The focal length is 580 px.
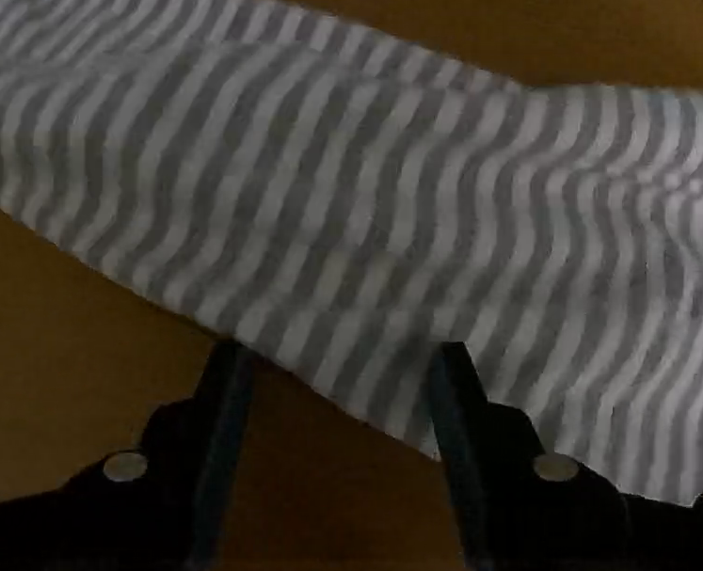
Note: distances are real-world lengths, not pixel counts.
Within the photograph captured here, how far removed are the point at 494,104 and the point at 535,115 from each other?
1.4 centimetres

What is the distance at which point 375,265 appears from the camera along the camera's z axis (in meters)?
0.166

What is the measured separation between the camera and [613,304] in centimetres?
16.3

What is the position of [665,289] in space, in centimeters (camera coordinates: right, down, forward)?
(9.7, 0.4, 16.2)

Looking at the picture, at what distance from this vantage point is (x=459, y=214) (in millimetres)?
167

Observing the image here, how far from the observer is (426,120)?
0.170 meters

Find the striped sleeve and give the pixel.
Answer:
(328, 161)

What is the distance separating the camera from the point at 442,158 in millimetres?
169

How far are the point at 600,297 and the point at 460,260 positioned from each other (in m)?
0.045

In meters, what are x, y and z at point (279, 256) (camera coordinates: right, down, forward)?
(-0.021, -0.008, 0.168)

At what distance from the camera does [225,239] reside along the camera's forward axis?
16.7 centimetres

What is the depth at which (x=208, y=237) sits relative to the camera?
0.549ft

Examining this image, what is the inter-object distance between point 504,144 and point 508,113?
0.035 ft

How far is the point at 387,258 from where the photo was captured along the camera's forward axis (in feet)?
0.544
